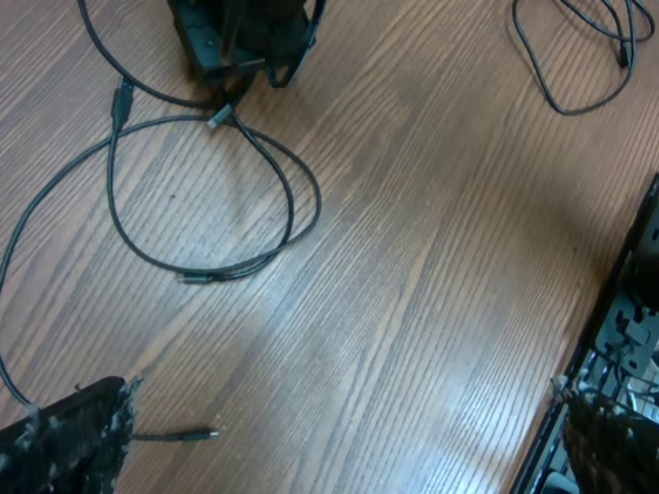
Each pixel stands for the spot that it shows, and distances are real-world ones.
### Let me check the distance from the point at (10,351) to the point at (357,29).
44.2 cm

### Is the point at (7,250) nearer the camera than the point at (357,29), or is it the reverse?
the point at (7,250)

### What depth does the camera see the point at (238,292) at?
41.4 cm

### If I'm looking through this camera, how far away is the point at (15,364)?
37.2 cm

